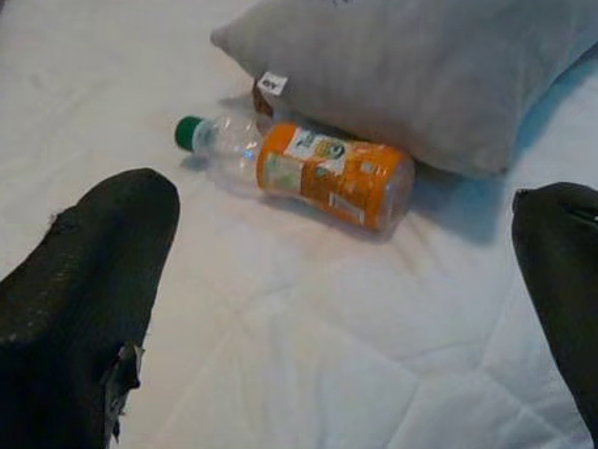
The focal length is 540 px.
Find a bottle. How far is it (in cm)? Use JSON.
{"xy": [360, 181], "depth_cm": 34.1}
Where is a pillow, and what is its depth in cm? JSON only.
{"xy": [422, 42], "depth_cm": 34.3}
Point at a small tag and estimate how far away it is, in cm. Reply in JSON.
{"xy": [270, 83], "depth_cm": 41.7}
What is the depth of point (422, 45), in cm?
34.3
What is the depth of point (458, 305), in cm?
32.1
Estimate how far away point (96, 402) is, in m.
0.07
